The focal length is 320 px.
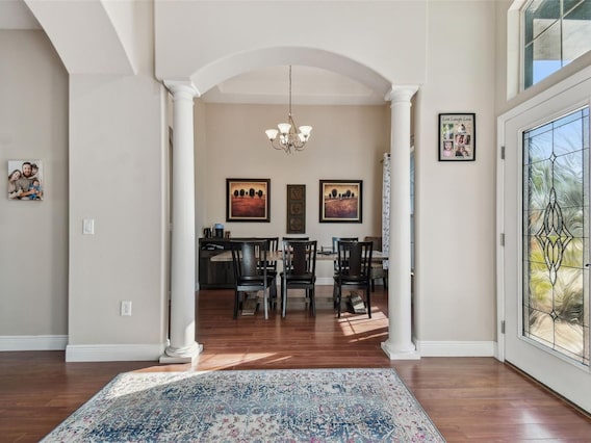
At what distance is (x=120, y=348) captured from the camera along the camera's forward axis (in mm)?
2790

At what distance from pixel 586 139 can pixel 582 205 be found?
412mm

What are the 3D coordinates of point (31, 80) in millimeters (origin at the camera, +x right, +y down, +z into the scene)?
(-2417, -1293, 2954)

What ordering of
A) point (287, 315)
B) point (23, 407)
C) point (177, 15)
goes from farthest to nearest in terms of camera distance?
point (287, 315), point (177, 15), point (23, 407)

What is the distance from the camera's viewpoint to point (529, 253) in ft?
8.18

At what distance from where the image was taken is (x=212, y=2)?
2703 mm

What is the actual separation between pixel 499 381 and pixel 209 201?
515 centimetres

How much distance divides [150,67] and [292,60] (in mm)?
1262

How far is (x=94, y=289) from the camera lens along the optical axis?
279cm

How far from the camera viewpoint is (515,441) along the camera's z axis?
1.76m

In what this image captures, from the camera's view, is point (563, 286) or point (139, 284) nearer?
point (563, 286)

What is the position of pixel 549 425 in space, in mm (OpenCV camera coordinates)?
(1533, 1232, 1901)

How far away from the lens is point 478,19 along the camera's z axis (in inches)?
112

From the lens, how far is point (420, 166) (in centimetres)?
285

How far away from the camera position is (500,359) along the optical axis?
9.02 ft

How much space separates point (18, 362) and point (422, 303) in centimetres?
355

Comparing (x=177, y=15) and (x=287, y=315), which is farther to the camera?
(x=287, y=315)

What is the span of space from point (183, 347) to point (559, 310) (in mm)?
2906

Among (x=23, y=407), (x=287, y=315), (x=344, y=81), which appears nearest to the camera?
(x=23, y=407)

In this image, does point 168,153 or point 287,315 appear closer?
point 168,153

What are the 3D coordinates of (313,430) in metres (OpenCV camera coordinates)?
(0.11, 1.20, 1.84)

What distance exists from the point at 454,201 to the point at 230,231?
424cm

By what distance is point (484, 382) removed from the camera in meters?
2.41
